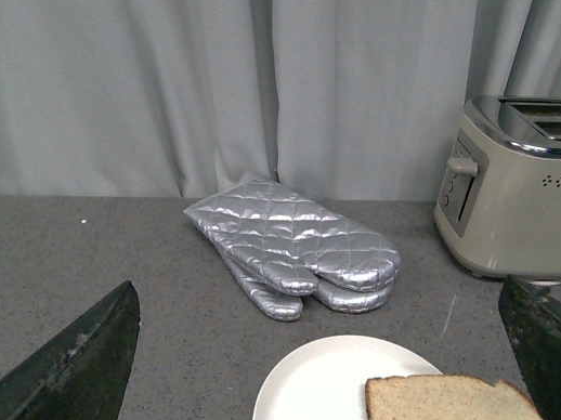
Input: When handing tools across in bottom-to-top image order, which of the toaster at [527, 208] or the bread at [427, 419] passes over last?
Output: the toaster
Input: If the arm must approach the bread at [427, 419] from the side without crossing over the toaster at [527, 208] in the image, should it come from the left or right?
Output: left
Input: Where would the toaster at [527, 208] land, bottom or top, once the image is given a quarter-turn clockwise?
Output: bottom
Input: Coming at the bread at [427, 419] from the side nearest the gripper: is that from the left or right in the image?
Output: left
